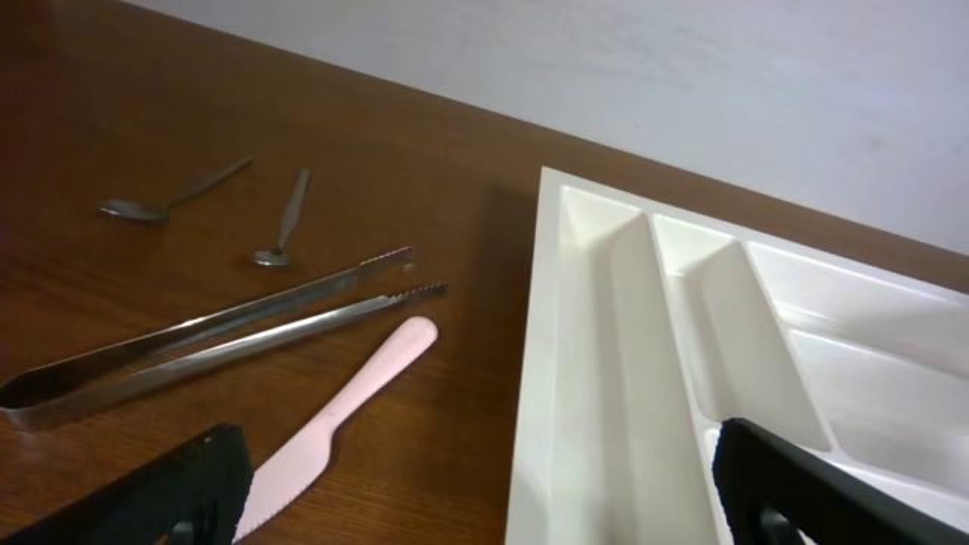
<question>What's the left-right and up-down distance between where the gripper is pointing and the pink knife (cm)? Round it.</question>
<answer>9 centimeters left and 11 centimeters down in the gripper's frame.</answer>
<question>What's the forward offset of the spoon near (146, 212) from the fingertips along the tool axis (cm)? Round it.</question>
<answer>Still 24 centimeters.</answer>
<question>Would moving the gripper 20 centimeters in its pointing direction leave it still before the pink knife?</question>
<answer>No.</answer>
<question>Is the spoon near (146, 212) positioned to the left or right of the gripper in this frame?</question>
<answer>Left for the spoon near (146, 212).</answer>
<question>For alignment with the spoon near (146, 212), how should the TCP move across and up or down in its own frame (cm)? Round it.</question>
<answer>The alignment correction needed for the spoon near (146, 212) in the tool frame is 23 centimeters left and 3 centimeters down.</answer>
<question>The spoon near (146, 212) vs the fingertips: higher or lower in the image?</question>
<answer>In the image, the spoon near (146, 212) appears higher than the fingertips.</answer>
